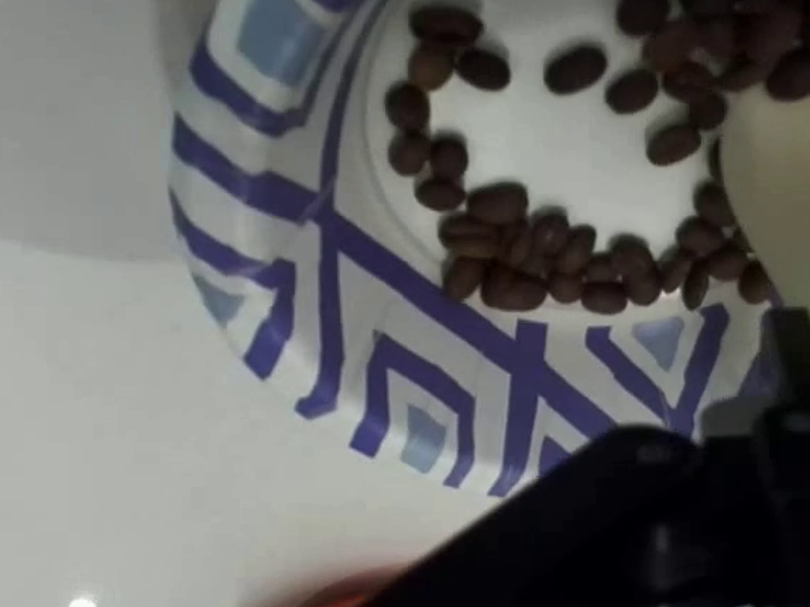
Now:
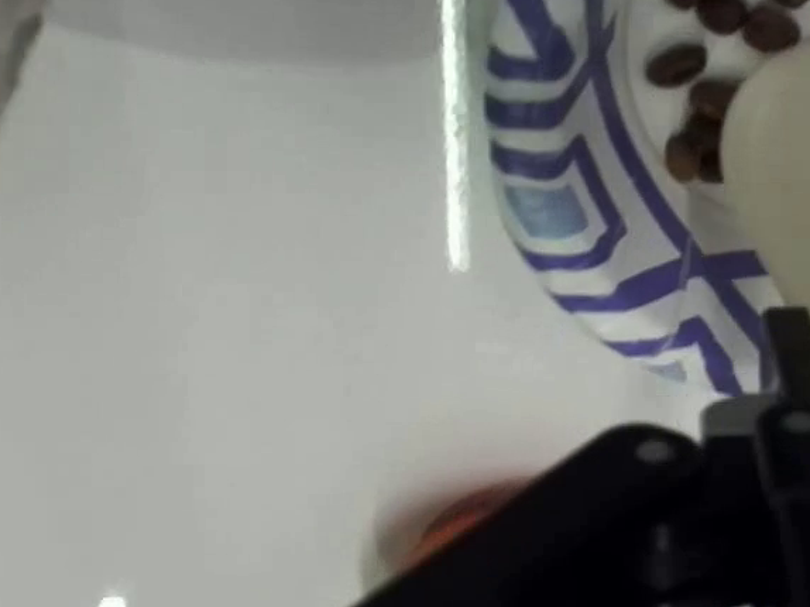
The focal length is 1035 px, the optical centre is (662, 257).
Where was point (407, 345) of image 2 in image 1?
[247, 457]
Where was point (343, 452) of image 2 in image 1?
[198, 552]
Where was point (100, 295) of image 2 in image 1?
out of view
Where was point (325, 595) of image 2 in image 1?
out of view
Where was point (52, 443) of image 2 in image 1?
out of view
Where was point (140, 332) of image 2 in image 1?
out of view
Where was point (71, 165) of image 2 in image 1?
out of view
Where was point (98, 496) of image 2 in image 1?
out of view
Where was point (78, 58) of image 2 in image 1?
out of view
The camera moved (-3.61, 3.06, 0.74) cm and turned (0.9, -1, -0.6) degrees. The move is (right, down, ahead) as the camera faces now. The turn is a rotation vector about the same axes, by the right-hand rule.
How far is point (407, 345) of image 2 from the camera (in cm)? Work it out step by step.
Match in image 1: (247, 457)
Lens distortion: small
With the camera's turn undone = (247, 457) rotated by (-0.9, 1, 0.6) degrees = (264, 468)
Shift in x = 264 − 407 = -143 px
Pixels from centre = 264 − 662 = -398 px
Depth = (focal length × move right − pixels from centre × move ahead) ÷ shift = (1035 × (-3.61) − (-398) × 0.74) ÷ (-143) = (-3736.35 − (-294.52)) ÷ (-143) = -3441.83 ÷ (-143) = 24.1 cm
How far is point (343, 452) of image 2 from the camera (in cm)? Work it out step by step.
Match in image 1: (198, 552)
Lens distortion: small
With the camera's turn undone = (198, 552) rotated by (-0.9, 1, 0.6) degrees = (214, 563)
Shift in x = 214 − 343 = -129 px
Pixels from centre = 214 − 662 = -448 px
Depth = (focal length × move right − pixels from centre × move ahead) ÷ shift = (1035 × (-3.61) − (-448) × 0.74) ÷ (-129) = (-3736.35 − (-331.52)) ÷ (-129) = -3404.83 ÷ (-129) = 26.4 cm
